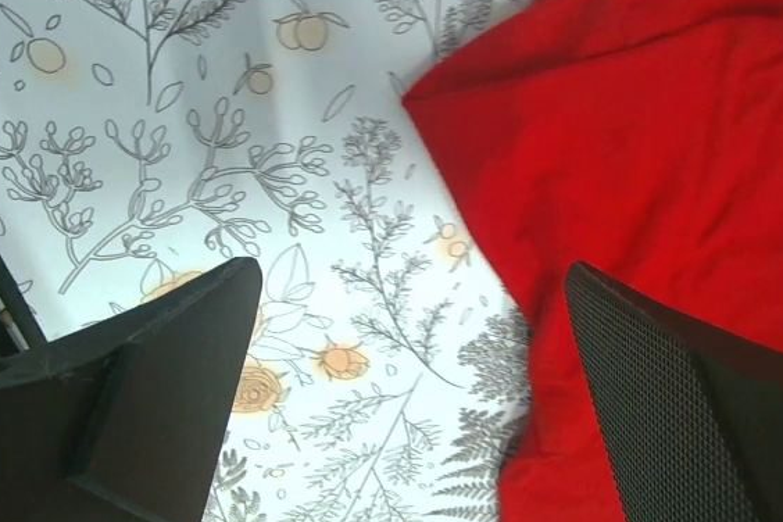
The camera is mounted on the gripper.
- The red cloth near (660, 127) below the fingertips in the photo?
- No.
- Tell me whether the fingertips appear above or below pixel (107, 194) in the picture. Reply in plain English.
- The fingertips appear below pixel (107, 194) in the picture.
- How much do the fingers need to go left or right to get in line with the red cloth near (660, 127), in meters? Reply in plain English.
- The left-right offset of the red cloth near (660, 127) with respect to the end effector is 0.081m to the right.
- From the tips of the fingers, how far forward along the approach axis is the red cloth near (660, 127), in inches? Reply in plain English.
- The approach depth from the fingertips to the red cloth near (660, 127) is about 2.0in.
